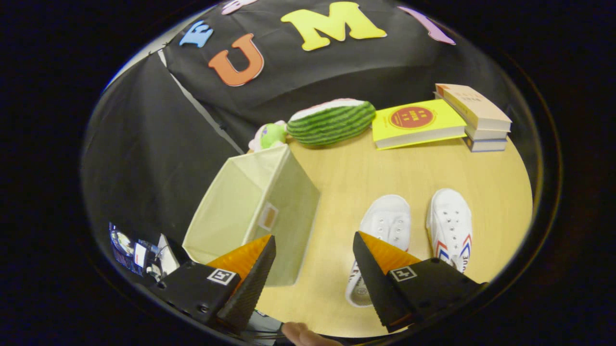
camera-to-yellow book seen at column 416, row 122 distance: 33.2 cm
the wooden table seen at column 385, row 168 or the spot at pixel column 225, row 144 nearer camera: the wooden table seen at column 385, row 168
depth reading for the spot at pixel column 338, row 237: 27.7 cm
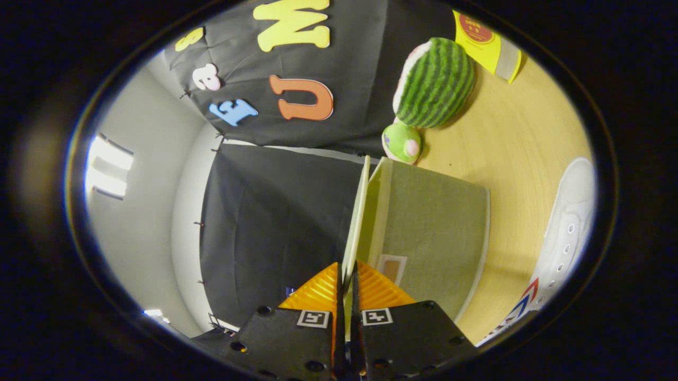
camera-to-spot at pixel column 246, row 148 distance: 107.4 cm
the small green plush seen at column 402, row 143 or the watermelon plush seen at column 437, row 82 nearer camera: the watermelon plush
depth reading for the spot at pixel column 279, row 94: 58.9 cm
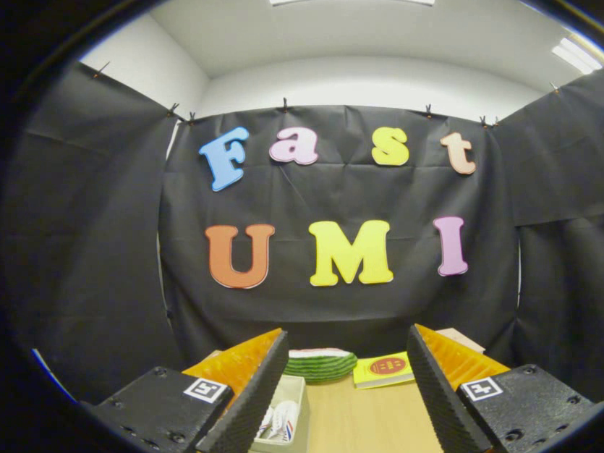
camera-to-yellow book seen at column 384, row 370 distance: 60.9 cm
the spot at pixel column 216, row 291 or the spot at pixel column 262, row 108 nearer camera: the spot at pixel column 216, row 291
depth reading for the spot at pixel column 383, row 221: 96.3 cm
